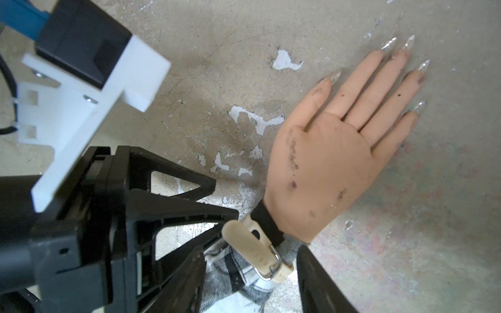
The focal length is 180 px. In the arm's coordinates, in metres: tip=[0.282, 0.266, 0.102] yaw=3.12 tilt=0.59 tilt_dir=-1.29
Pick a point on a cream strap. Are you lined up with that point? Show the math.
Cream strap: pixel (275, 272)
Where the gripper would land: (260, 232)
Gap right in the image: about 0.012 m
Gap up in the image: about -0.023 m
Image right, in the arm's axes = (cos(yaw), sin(yaw)) = (cos(3.12), sin(3.12)) = (-1.000, 0.022)
Image up, in the arm's axes = (-sin(yaw), cos(yaw)) = (-0.022, -1.000)
Move = gap right * image right + gap up * image up = 0.012 * (-1.000, 0.022) + (-0.023) * (-0.022, -1.000) = (-0.011, 0.023) m
Target = tip + move = (0.282, 0.266) + (-0.011, 0.023) = (0.271, 0.289) m
Distance to move = sqrt((-0.011)^2 + 0.023^2) = 0.025 m
Lined up (within 0.02 m)? 0.025 >= 0.02, so no
